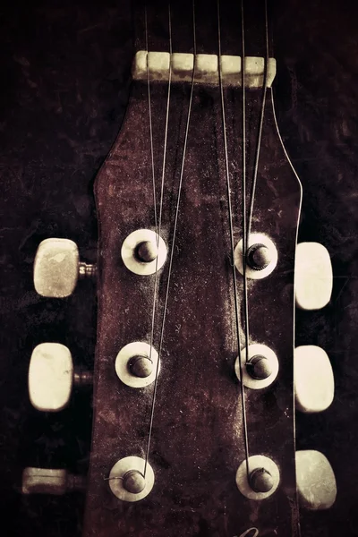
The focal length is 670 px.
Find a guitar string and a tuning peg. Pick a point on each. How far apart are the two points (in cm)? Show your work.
Guitar string: at (149, 120), depth ≈ 19.8 cm
Tuning peg: at (53, 377), depth ≈ 20.0 cm
Offset in the image plane ≈ 8.2 cm
Depth offset = 20.0 − 19.8 = 0.2 cm
Distance = √(offset in the image plane² + depth offset²) = √(8.2² + 0.2²) = 8.2 cm
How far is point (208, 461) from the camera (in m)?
0.20
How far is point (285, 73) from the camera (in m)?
0.22
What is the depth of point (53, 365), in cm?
20.0
